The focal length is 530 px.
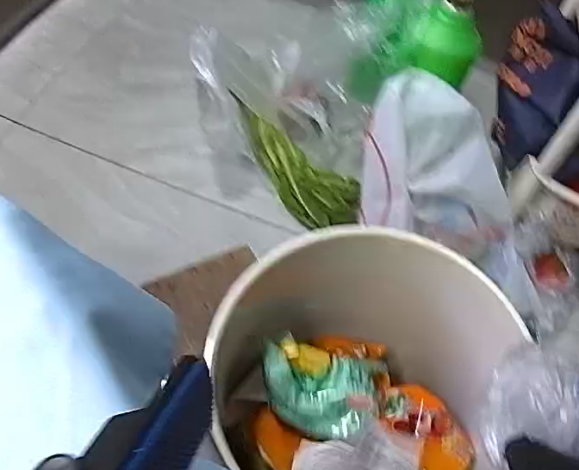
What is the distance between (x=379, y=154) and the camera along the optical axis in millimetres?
758

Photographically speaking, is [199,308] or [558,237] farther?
[558,237]

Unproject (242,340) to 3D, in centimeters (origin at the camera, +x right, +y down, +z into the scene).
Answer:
(-3.0, 6.4, 32.0)

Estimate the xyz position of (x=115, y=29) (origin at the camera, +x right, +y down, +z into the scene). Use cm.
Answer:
(-41.8, -46.0, 111.2)

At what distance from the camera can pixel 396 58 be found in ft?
2.51

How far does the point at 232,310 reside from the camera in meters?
0.29

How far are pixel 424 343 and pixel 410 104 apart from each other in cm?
45.7

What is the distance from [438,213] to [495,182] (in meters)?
0.15

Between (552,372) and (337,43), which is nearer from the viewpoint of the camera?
(552,372)

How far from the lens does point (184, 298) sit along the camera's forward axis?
551mm

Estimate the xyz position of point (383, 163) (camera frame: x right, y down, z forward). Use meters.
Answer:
(0.136, -0.105, 0.756)

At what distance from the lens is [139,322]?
23.2 centimetres

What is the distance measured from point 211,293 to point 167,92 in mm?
611

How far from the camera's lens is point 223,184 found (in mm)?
927

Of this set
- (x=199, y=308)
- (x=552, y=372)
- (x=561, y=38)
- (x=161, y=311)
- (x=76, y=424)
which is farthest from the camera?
(x=561, y=38)

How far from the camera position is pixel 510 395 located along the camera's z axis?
20.1 centimetres

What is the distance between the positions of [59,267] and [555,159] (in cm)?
69.5

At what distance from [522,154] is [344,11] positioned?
370 mm

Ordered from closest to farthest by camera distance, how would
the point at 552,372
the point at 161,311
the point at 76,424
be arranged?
1. the point at 76,424
2. the point at 552,372
3. the point at 161,311

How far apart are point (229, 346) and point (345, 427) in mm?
99

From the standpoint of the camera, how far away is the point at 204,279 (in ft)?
1.84

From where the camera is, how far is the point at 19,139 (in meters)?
0.92

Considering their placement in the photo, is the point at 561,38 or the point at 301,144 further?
the point at 301,144
